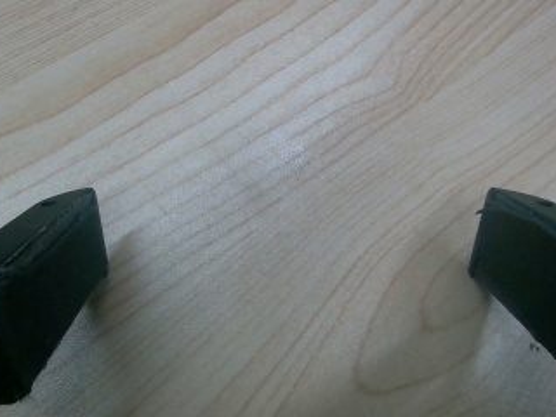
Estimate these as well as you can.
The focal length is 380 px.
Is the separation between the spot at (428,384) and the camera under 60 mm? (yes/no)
no
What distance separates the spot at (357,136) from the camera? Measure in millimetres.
Its depth is about 114 mm.
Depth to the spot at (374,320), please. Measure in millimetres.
It's about 95 mm away.
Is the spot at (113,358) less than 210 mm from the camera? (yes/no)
yes
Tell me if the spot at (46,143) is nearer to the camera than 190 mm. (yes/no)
yes
